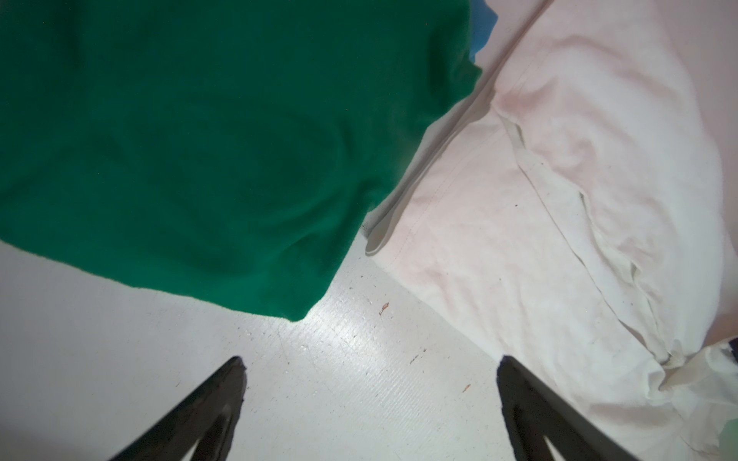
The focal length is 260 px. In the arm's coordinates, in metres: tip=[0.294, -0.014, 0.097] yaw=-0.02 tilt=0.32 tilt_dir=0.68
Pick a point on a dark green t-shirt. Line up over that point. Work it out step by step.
Dark green t-shirt: at (200, 139)
Where the gripper would land: (336, 271)
Offset right in the image ~ -0.057 m
Offset up in the image ~ 0.079 m
Image right, in the arm's axes = (cos(yaw), sin(yaw)) = (cos(-0.02), sin(-0.02)) = (1.000, -0.020)
Image up, in the arm's axes = (-sin(yaw), cos(yaw)) = (0.020, 1.000)
Move = offset right * image right + offset up * image up = -0.057 * (1.000, -0.020) + 0.079 * (0.020, 1.000) = (-0.055, 0.080) m
New position = tip + move = (0.294, -0.014) + (-0.055, 0.080) = (0.239, 0.066) m
Distance to move = sqrt((-0.055)**2 + 0.080**2) = 0.097 m
Already lined up (within 0.02 m)? 0.097 >= 0.02, so no
